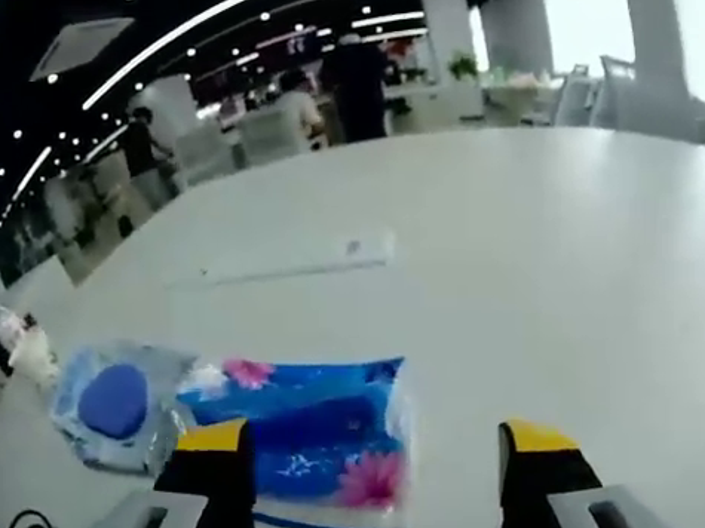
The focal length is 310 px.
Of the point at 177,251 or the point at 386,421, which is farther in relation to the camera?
the point at 177,251

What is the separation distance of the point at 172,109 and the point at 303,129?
10.716 feet

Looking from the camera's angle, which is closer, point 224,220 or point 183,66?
point 224,220

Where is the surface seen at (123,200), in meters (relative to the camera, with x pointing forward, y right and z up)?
(3.586, -3.275, 0.968)

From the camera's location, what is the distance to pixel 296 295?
27.9 cm

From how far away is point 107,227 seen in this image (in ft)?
11.38

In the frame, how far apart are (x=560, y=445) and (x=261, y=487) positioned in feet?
0.47

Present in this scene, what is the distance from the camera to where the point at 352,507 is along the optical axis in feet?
0.38

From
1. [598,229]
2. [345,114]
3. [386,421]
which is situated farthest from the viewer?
[345,114]

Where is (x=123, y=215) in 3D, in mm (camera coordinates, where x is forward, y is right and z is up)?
(3634, -3291, 761)

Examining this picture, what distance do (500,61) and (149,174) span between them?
5.25 metres

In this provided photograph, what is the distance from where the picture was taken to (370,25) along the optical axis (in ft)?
13.53

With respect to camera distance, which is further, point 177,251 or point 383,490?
point 177,251

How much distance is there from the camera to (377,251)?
308mm

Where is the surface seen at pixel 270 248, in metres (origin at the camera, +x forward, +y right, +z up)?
(0.378, -0.100, 0.020)

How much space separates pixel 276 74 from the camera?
2.57 m

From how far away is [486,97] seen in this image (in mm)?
2564

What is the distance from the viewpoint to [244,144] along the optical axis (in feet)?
7.51

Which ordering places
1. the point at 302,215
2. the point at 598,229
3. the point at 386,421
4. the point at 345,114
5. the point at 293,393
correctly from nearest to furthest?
1. the point at 386,421
2. the point at 293,393
3. the point at 598,229
4. the point at 302,215
5. the point at 345,114

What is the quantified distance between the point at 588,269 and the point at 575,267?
13mm

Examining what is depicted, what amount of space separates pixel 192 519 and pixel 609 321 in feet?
0.81

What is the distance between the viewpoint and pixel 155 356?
0.23 metres

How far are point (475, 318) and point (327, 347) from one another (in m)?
0.11
